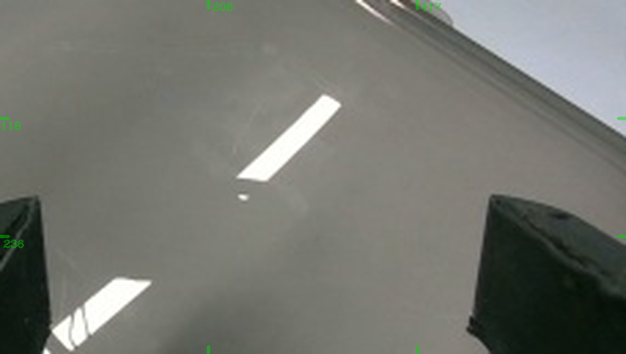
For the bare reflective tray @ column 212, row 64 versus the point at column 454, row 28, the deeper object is the point at column 454, row 28.
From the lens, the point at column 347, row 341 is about 15 cm away.
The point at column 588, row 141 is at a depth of 20 cm.
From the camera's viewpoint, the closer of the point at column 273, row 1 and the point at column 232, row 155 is the point at column 232, row 155.
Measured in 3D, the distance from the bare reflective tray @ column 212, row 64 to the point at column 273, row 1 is 4 cm.
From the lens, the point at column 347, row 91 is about 19 cm away.
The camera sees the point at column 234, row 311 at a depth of 14 cm.
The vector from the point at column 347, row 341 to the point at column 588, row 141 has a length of 10 cm.
